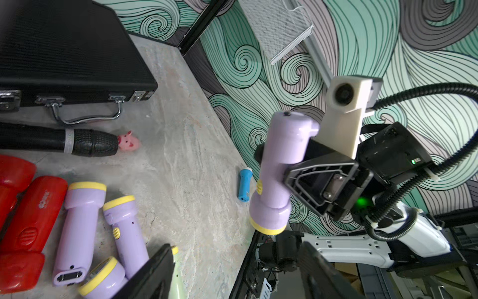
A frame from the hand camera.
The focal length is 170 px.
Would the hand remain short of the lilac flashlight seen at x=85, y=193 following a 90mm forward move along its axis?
Yes.

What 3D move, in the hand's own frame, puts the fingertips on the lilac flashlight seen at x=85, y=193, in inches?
8.6 to the left, 2.8 down and 5.1 forward

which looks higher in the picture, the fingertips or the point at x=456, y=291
The fingertips.

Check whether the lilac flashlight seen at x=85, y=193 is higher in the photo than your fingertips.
Yes.

